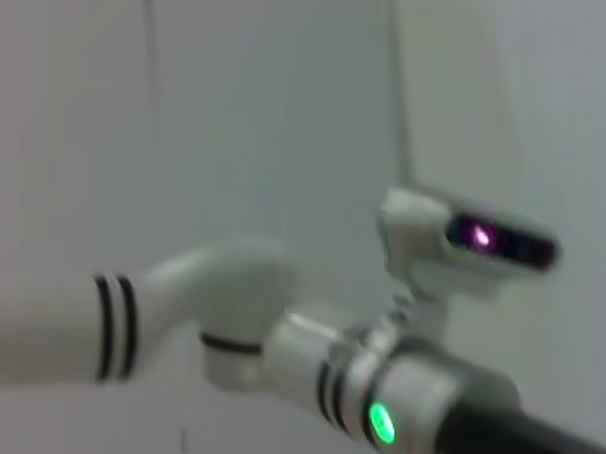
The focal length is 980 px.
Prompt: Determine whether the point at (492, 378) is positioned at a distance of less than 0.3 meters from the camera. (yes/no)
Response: no

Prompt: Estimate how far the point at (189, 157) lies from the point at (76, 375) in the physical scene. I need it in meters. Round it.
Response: 0.90 meters

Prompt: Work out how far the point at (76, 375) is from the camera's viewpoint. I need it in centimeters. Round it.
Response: 52 centimeters

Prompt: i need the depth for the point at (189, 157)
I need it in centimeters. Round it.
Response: 140 centimeters

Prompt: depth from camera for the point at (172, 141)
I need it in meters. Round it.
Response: 1.40 meters

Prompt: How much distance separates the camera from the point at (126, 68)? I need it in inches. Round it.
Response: 56 inches

